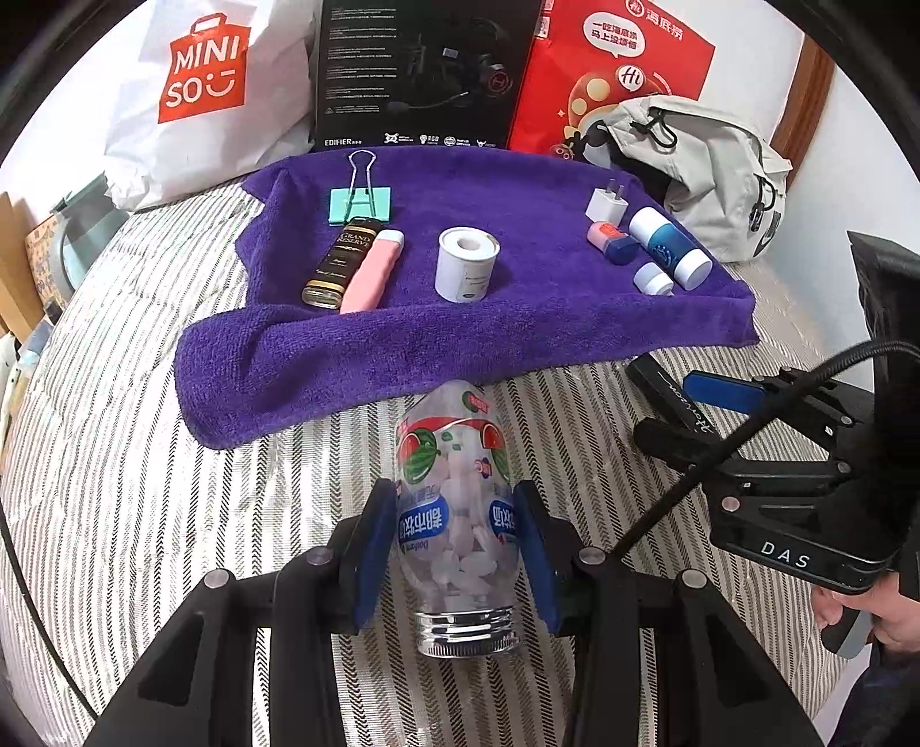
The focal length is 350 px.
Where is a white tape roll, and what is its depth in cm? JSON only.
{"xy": [466, 265], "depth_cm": 15.9}
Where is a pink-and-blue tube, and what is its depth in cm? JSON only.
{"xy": [613, 242], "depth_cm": 22.0}
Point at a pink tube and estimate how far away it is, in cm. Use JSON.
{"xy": [372, 270], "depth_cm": 16.9}
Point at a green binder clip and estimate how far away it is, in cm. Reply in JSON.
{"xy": [361, 201], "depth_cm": 20.4}
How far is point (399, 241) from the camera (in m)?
0.19
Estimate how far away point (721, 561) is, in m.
0.12
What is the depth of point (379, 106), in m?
0.26
